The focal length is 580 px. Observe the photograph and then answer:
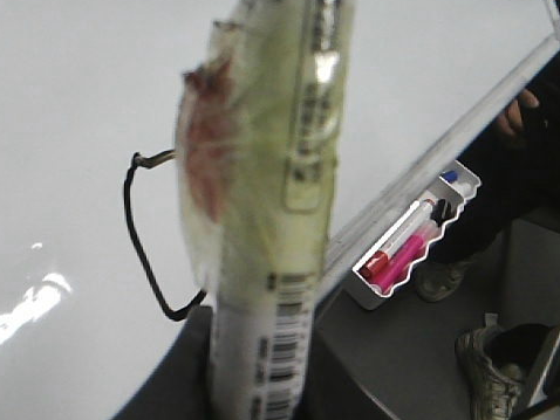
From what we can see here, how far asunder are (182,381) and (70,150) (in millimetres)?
144

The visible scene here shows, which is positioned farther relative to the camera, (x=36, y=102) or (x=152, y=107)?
(x=152, y=107)

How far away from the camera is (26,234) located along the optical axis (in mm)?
189

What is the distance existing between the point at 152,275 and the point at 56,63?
8.6cm

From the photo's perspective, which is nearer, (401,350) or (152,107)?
(152,107)

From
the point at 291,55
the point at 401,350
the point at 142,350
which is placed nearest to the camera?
the point at 291,55

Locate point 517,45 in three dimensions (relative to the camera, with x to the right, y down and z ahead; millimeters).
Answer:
(219, -153, 546)

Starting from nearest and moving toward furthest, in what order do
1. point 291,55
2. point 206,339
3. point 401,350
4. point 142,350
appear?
point 291,55
point 206,339
point 142,350
point 401,350

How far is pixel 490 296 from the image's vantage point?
1.575 metres

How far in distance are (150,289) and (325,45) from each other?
17.0 cm

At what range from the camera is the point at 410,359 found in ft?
4.544

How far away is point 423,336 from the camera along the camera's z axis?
1442 millimetres

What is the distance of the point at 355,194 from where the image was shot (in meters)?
0.336

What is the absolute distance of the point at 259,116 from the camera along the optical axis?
69 mm

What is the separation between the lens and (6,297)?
18.2 centimetres

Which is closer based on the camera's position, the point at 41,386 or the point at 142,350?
the point at 41,386

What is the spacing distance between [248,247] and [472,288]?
1.601 metres

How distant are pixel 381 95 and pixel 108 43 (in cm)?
19.7

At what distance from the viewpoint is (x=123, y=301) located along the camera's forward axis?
210 mm

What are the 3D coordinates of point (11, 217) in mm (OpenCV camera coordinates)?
(-88, 2, 186)

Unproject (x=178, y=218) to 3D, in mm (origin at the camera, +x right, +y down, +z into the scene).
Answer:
(-42, 3, 236)

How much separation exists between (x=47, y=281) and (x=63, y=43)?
8.7cm

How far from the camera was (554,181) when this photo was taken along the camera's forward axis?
1018mm
